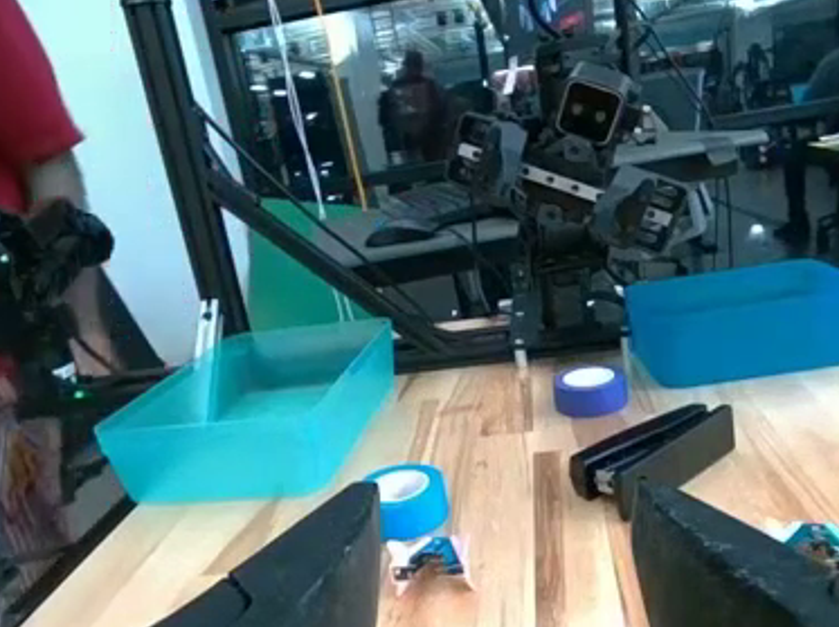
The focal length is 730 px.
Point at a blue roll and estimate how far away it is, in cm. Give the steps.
Location: (592, 387)
Opposite edges: (554, 392), (628, 392)
Apparent size = 628 − 554 = 74 px
True size ≈ 6.2 cm
Distance = focal length × true size ÷ apparent size = 730 × 6.2 ÷ 74 = 61.2 cm
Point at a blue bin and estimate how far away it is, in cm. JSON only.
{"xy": [761, 320], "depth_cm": 59.6}
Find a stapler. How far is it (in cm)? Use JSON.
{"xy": [675, 443], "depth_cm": 47.2}
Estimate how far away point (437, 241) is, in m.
1.19
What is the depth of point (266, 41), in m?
3.56
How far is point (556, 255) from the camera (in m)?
0.73
